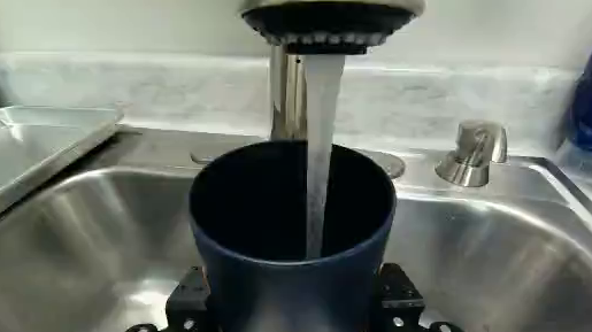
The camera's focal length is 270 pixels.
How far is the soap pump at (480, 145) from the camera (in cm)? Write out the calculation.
True size ≈ 7.0 cm
Edge pixels: (458, 185), (494, 123)
Size in the image = √((494 − 458)² + (185 − 123)²) = 72 px
Depth = focal length × true size / size in the image = 270 × 7.0 / 72 = 26.2 cm
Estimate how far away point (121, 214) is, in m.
0.36
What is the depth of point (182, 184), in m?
0.33
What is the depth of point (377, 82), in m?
0.34
